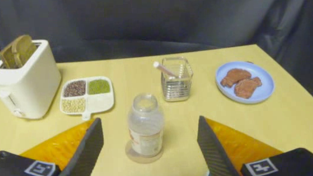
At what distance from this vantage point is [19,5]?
0.56m

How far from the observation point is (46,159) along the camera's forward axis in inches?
3.43

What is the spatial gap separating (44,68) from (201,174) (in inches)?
18.94

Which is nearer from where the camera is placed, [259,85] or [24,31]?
[259,85]

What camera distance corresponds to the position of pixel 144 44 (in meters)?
0.80

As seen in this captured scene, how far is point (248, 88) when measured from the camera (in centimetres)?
53.0

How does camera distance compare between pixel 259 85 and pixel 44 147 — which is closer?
pixel 44 147

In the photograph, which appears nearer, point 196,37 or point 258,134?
point 258,134

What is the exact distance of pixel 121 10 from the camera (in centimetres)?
66.9

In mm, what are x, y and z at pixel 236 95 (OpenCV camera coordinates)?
(225, 33, 513)

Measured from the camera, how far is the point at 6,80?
1.117 feet

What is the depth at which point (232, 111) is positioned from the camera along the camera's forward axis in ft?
1.61

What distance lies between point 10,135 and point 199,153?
0.48 metres

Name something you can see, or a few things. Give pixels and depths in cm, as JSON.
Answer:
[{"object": "white divided dish", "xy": [86, 96], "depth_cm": 51.9}, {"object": "blue plate", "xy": [260, 90], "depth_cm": 52.9}, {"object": "bottle", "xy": [145, 126], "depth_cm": 30.2}, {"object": "pinkish straw", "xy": [165, 70], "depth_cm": 44.3}, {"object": "white toaster", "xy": [27, 79], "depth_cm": 37.3}, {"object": "coaster", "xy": [144, 155], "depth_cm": 38.2}]

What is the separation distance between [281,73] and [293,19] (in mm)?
430

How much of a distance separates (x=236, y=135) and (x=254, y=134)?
374 millimetres

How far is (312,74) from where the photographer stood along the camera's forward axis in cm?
82.2

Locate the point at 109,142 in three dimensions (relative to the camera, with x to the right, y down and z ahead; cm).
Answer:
(-10.5, 14.8, 42.0)
